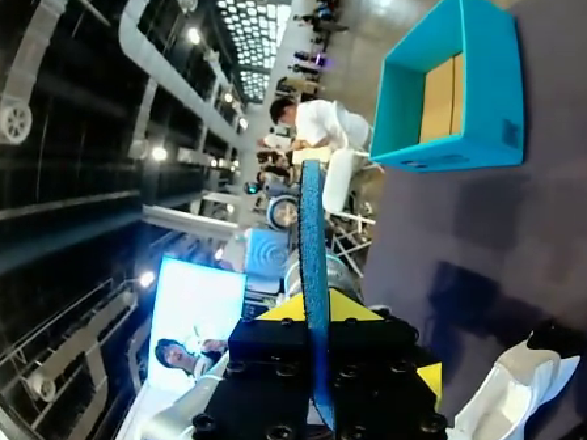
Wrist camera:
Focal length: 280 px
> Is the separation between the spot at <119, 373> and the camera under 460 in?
yes
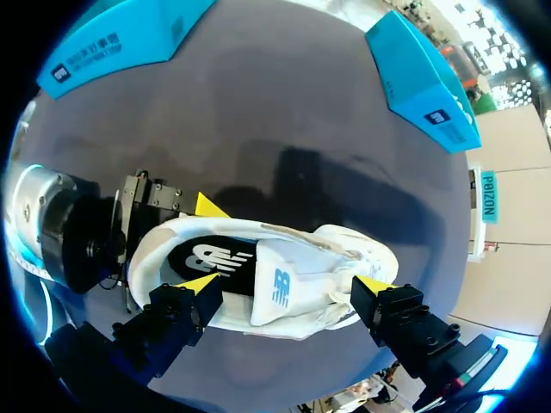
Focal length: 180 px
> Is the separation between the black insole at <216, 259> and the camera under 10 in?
yes
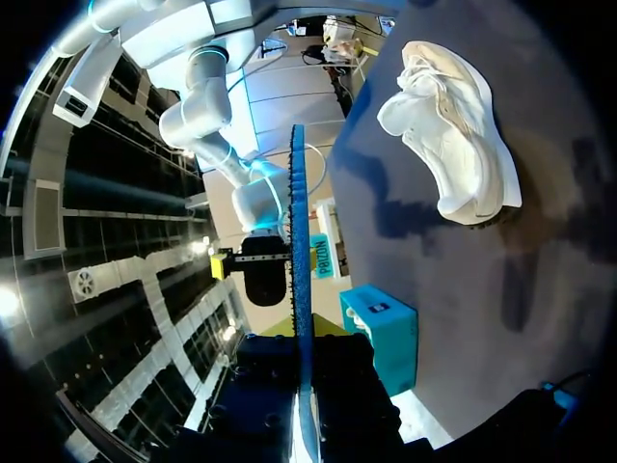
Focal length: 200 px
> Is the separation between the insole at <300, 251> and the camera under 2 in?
no
